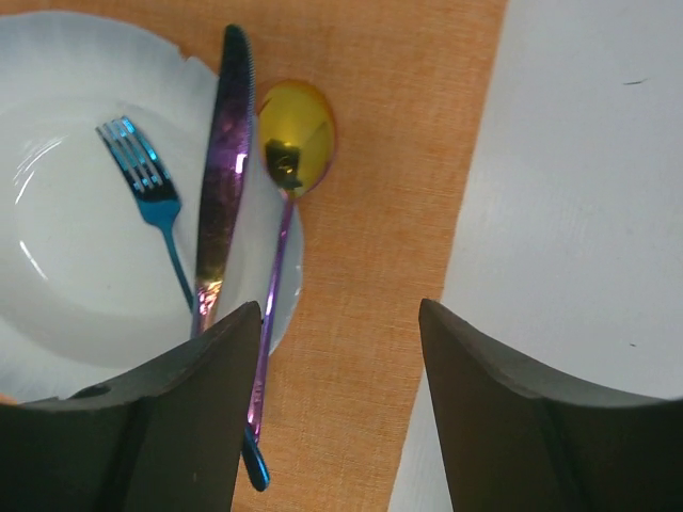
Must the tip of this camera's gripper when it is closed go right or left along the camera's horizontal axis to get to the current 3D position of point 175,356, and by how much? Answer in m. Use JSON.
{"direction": "left", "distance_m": 0.036}

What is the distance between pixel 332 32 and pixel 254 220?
10.5 centimetres

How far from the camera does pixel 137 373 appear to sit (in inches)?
3.29

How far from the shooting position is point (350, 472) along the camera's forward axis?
28.5 centimetres

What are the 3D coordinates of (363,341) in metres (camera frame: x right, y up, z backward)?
(0.013, -0.051, -0.263)

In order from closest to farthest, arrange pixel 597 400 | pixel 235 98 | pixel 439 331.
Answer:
1. pixel 597 400
2. pixel 439 331
3. pixel 235 98

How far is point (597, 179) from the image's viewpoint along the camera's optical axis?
0.830ft

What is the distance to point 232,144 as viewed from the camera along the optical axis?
190 millimetres

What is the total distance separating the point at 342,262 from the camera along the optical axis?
0.823ft

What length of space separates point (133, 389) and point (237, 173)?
136 millimetres

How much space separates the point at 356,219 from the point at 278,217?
0.056m

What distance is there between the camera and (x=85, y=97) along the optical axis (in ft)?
0.644

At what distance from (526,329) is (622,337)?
71 mm

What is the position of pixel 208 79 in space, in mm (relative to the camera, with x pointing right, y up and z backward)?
(-60, 81, -184)

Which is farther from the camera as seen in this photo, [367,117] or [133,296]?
[133,296]

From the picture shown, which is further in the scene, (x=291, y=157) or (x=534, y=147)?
(x=534, y=147)

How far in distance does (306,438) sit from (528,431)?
22.9 centimetres

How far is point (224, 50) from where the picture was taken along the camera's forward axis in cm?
18.0

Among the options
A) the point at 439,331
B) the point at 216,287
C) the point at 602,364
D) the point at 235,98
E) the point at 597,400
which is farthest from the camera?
the point at 602,364

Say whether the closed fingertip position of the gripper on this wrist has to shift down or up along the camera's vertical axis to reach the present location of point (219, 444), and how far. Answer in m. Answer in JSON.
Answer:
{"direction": "down", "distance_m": 0.036}

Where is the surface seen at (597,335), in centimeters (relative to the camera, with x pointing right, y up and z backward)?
(17.4, -5.1, -28.3)

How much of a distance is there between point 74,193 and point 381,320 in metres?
0.190

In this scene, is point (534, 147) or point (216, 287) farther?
point (534, 147)

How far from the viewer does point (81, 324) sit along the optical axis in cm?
24.1

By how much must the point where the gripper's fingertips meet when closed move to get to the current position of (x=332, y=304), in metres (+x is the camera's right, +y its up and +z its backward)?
(-0.005, -0.009, -0.108)

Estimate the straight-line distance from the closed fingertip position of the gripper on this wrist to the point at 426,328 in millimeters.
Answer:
36

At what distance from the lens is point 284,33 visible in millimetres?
213
